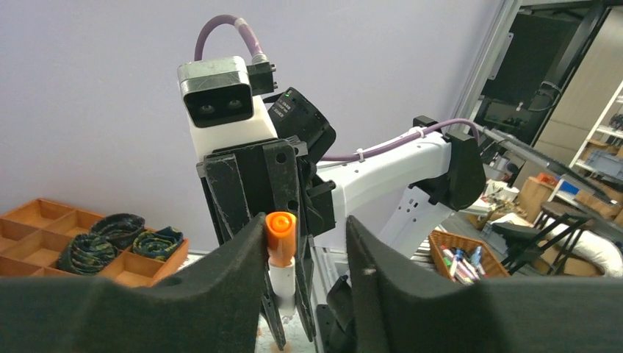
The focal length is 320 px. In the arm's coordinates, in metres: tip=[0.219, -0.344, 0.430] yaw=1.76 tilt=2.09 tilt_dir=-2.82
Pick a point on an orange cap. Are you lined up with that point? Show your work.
Orange cap: at (280, 220)
Where the gripper would land if it went straight down: (296, 266)
Offset right in the picture ≈ -0.012 m
Offset up in the picture ≈ -0.016 m, ignoring height (the point only appears above the landing spot because of the viewpoint)
Picture right, in the arm's axes = (cos(yaw), sin(yaw)) = (cos(1.76), sin(1.76)) = (-0.188, 0.982)
Picture up, in the arm's axes = (-sin(yaw), cos(yaw)) = (-0.982, -0.188)
Move = offset right * picture right + offset up * picture up = -0.012 * (-0.188, 0.982) + (-0.016) * (-0.982, -0.188) = (0.018, -0.009) m
Goal = tip + move = (0.219, -0.344) + (0.018, -0.009) = (0.237, -0.353) m
Length of the move = sqrt(0.018^2 + (-0.009)^2) = 0.02012 m
Lined up (within 0.02 m)? 0.02012 >= 0.02, so no
